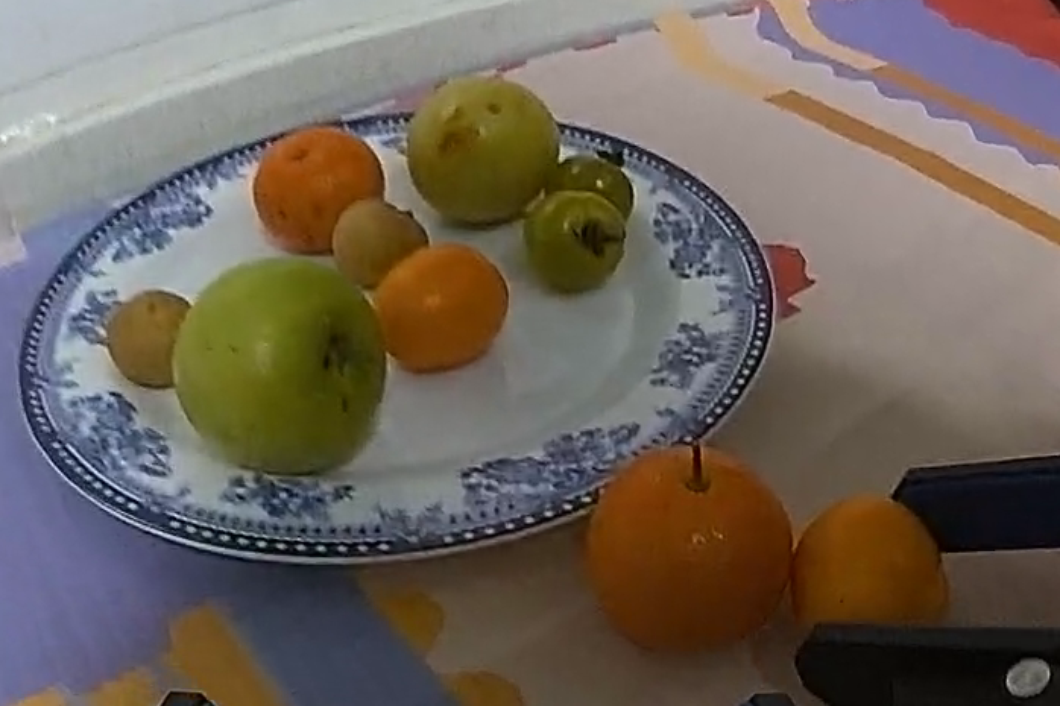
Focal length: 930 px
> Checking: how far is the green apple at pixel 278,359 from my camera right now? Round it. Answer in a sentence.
The range from the camera to the green apple at pixel 278,359 is 8 in.
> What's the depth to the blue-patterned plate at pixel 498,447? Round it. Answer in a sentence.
From where the picture was taken, the blue-patterned plate at pixel 498,447 is about 9 in away.
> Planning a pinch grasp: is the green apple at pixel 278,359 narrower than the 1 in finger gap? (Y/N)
N
